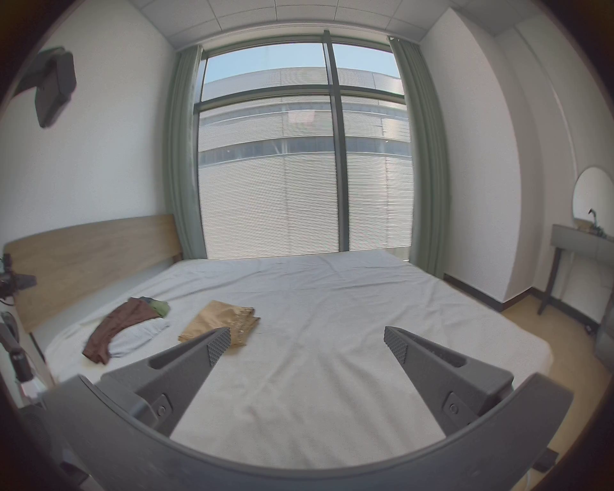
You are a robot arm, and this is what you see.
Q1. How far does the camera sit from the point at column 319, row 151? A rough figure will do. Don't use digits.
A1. One hundred forty-four centimetres.

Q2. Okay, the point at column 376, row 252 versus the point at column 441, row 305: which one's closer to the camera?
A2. The point at column 441, row 305.

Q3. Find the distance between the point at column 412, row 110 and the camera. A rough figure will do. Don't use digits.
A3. One hundred seventeen centimetres.

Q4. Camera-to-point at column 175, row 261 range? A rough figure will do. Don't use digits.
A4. One hundred thirty-four centimetres.

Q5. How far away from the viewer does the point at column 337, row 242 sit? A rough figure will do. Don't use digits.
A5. One hundred sixty centimetres.

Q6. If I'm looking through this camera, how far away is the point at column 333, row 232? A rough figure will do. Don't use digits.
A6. One hundred fifty-nine centimetres.

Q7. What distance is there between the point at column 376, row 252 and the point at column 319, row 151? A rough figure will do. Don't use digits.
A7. One hundred seven centimetres.

